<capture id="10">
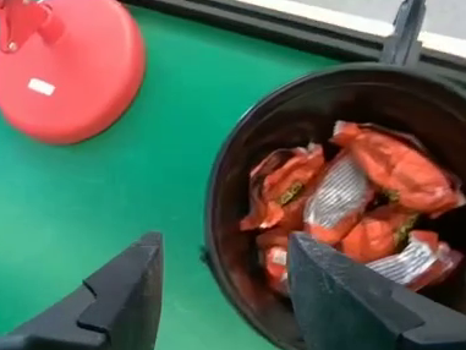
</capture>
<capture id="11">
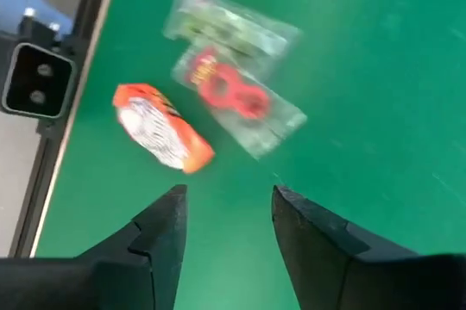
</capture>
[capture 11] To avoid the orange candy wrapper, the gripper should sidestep right.
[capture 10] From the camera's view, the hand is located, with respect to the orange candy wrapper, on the left.
